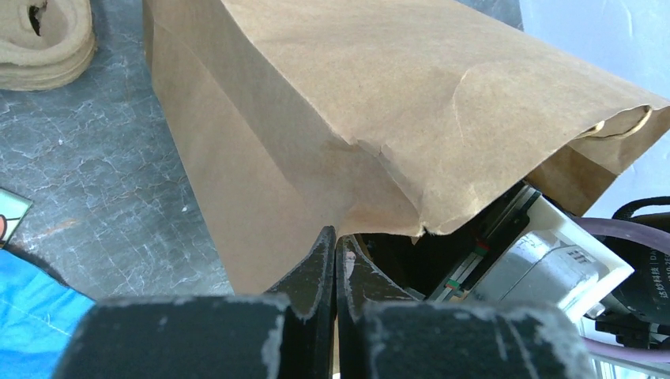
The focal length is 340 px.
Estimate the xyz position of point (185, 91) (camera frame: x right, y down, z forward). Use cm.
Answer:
(-10.0, -6.4, 21.9)

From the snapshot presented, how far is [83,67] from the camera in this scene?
235mm

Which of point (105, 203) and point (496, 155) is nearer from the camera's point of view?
point (496, 155)

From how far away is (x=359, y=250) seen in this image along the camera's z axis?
113 mm

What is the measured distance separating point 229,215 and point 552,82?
0.563 ft

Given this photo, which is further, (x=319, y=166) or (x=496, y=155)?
(x=319, y=166)

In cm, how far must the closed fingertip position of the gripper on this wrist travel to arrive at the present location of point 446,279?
6.1

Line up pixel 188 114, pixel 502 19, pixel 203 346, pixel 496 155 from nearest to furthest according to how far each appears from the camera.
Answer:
1. pixel 203 346
2. pixel 496 155
3. pixel 188 114
4. pixel 502 19

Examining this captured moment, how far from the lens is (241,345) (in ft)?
0.101

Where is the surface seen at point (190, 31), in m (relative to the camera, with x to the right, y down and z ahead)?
(-0.088, -0.094, 0.199)

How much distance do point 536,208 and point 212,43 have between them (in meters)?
0.178

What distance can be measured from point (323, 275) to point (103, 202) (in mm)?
271

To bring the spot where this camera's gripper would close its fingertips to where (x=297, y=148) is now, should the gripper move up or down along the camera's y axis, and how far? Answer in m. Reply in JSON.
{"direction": "up", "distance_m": 0.036}

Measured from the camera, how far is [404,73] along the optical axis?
0.139 meters

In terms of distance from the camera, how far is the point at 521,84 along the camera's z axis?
5.27 inches

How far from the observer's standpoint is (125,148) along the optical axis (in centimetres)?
29.3

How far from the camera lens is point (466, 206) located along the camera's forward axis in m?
0.100

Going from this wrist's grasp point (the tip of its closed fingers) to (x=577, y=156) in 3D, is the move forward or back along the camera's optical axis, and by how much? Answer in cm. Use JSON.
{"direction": "forward", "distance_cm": 4.2}

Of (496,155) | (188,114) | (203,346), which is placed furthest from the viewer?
(188,114)

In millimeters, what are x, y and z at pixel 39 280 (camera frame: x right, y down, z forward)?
(-217, 65, 244)

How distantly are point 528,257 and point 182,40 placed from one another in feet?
0.726

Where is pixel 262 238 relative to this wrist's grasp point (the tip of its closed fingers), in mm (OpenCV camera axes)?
(-37, 5, 24)

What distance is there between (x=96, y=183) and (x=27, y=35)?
11.2 centimetres

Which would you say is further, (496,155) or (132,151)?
(132,151)

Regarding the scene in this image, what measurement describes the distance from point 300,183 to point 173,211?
21.6 centimetres

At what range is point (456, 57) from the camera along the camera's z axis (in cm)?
14.8

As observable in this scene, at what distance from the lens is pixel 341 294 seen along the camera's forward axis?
7.9 cm
